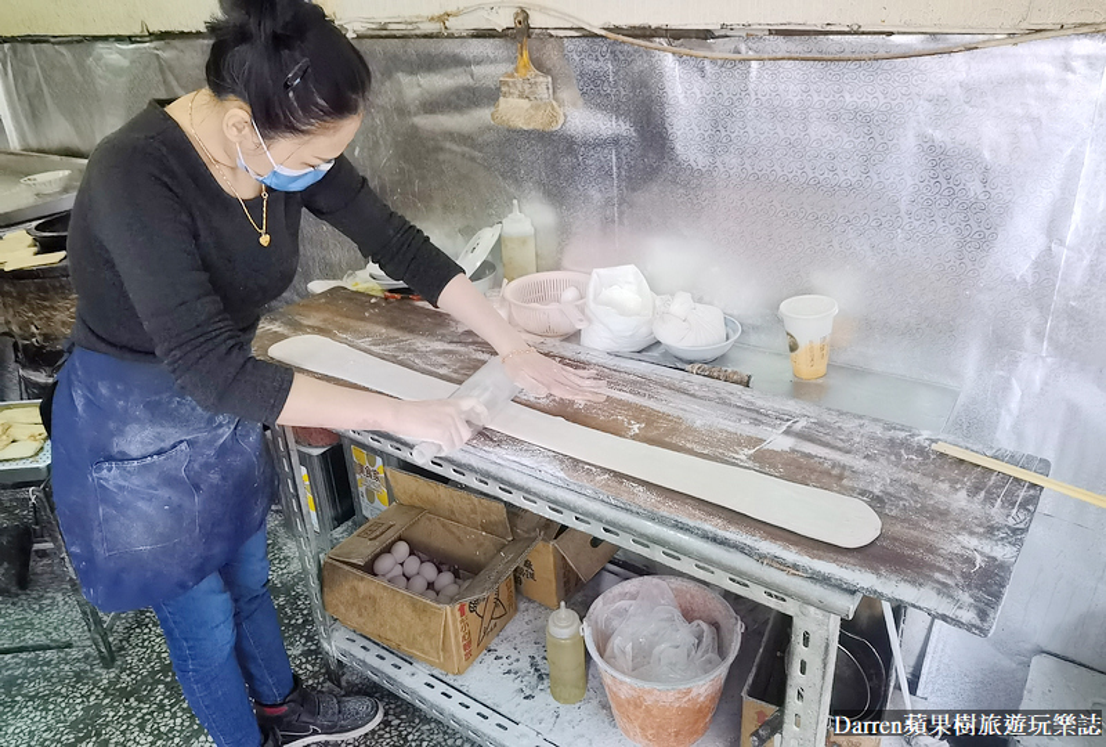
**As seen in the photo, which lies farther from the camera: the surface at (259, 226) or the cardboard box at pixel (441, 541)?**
The cardboard box at pixel (441, 541).

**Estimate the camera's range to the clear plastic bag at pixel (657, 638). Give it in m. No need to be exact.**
1.99 metres.

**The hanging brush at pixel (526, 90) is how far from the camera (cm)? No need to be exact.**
224 centimetres.

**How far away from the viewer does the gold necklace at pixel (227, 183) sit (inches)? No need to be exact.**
68 inches.

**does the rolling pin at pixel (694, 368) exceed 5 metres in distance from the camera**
Nope.

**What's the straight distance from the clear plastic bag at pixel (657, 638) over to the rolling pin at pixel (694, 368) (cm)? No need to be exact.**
53 centimetres.

